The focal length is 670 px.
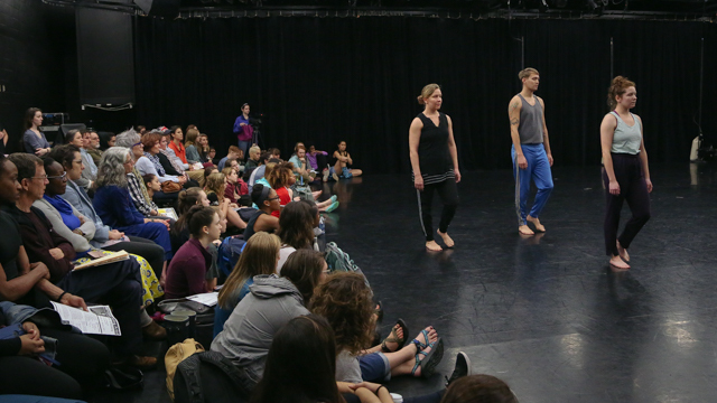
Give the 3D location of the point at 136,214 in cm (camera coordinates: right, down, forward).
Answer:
(-144, 8, 433)

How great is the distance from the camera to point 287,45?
477 inches

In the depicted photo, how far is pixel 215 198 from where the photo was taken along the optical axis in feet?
16.7

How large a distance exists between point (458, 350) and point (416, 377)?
0.35 metres

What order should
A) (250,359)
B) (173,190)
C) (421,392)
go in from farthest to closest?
(173,190) > (421,392) > (250,359)

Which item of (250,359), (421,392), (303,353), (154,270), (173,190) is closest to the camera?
(303,353)

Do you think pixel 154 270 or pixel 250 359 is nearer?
pixel 250 359

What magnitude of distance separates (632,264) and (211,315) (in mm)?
2997

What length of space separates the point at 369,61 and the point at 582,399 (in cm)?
1053

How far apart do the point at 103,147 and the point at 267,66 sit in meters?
4.54

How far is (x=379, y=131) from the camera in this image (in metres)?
12.8

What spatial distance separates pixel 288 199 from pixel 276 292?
285cm

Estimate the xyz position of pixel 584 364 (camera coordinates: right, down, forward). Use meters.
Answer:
(0.98, 0.71, 2.92)

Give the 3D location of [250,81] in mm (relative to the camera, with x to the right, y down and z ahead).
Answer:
(-1949, -2172, 12094)

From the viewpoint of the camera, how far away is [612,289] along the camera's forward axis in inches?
159

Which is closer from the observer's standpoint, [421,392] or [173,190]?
[421,392]

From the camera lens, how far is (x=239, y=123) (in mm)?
11367

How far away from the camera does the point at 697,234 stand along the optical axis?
5539 millimetres

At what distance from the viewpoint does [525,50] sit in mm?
12953

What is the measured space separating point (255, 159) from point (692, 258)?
5884 mm

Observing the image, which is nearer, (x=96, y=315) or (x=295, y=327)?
(x=295, y=327)

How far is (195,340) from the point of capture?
2967mm

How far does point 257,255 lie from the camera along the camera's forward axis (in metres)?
2.68
